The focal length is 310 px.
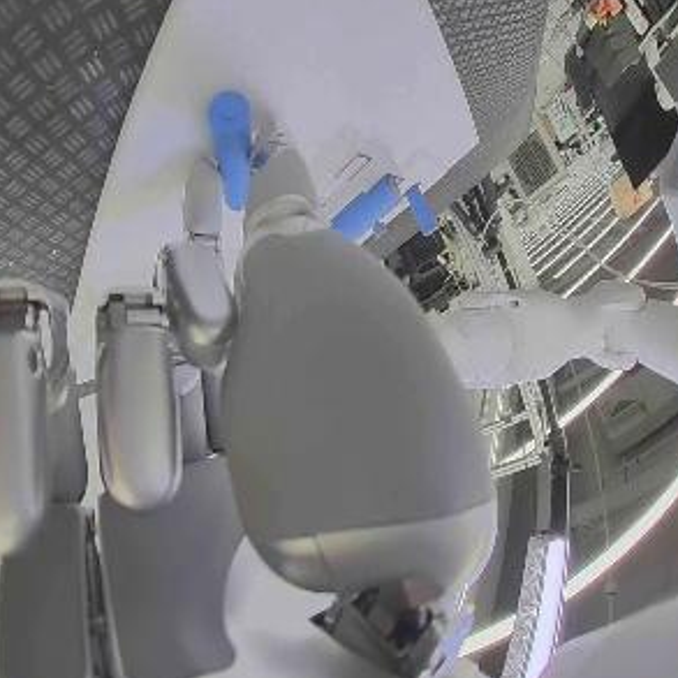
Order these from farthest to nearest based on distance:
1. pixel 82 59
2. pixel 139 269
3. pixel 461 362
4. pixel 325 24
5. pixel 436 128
pixel 461 362
pixel 436 128
pixel 139 269
pixel 325 24
pixel 82 59

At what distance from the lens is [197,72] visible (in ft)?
0.248

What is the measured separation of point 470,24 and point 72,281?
0.834 ft

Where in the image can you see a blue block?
(369, 207)

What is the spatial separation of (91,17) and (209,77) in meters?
0.043

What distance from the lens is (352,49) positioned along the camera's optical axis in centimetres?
10.6

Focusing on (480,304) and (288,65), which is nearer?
(288,65)

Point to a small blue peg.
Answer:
(230, 146)

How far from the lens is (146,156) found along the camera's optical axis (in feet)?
0.296

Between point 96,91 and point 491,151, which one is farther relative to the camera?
point 491,151

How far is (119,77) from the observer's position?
6.1cm

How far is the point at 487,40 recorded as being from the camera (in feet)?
0.521

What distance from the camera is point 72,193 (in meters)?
0.082

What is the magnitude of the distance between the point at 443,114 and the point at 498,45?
61 mm

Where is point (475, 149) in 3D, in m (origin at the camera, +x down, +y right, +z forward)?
(-0.193, 0.195, 0.379)

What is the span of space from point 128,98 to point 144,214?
2.16 inches

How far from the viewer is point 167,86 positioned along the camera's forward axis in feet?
0.238

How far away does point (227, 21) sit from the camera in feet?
0.219

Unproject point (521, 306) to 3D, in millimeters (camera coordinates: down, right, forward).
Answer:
(-29, 283, 452)
